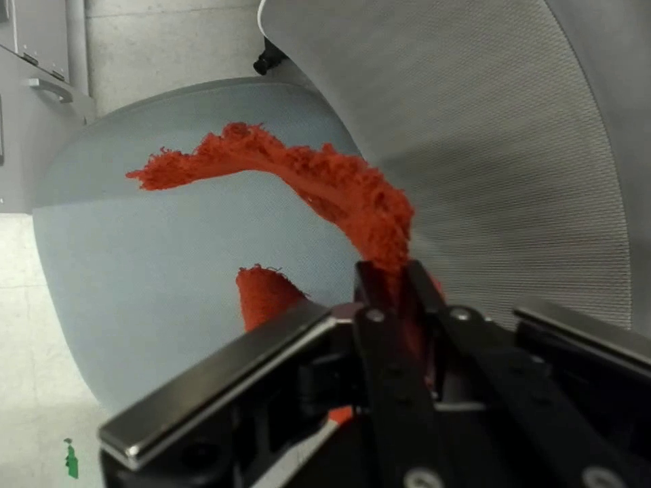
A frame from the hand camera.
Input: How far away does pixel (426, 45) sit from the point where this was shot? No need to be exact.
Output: 37 centimetres
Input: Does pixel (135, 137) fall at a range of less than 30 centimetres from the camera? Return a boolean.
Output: False
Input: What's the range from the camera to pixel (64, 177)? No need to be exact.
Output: 68 centimetres
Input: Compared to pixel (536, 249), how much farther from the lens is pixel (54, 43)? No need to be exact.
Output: 53 centimetres
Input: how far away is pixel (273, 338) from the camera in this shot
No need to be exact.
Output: 11 centimetres
